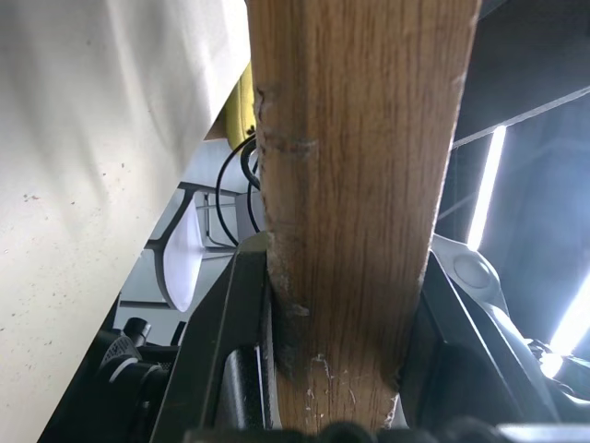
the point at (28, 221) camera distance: 0.13 meters
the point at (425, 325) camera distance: 0.06 meters
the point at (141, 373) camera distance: 0.24 meters
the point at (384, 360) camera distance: 0.07 meters
